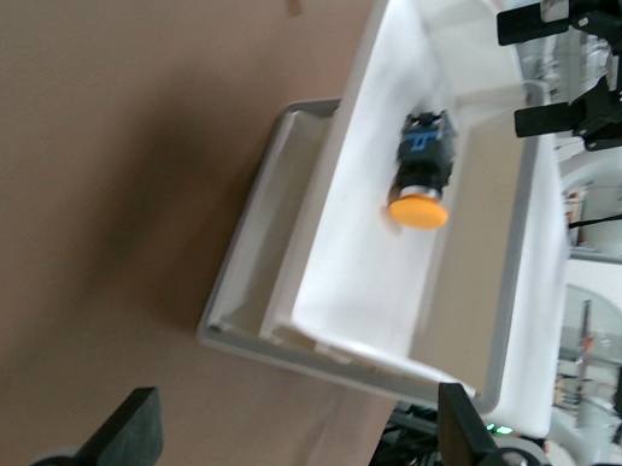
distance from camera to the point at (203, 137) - 45.2 cm
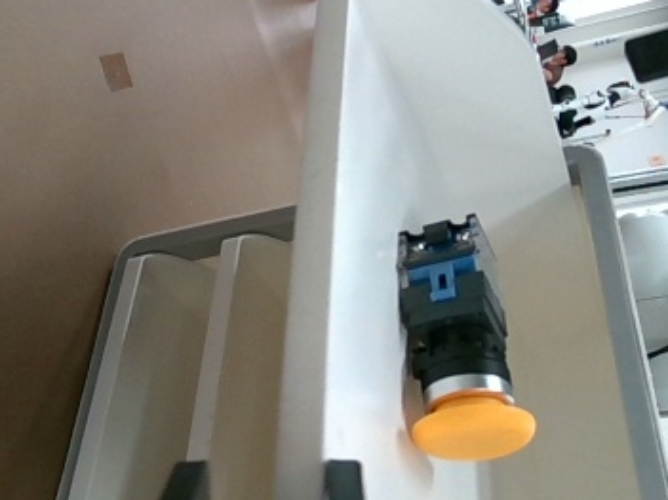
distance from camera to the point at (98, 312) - 43.0 cm
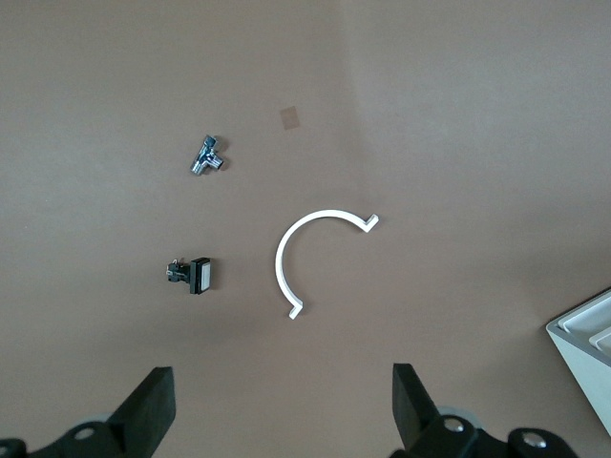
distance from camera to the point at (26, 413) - 60.7 cm
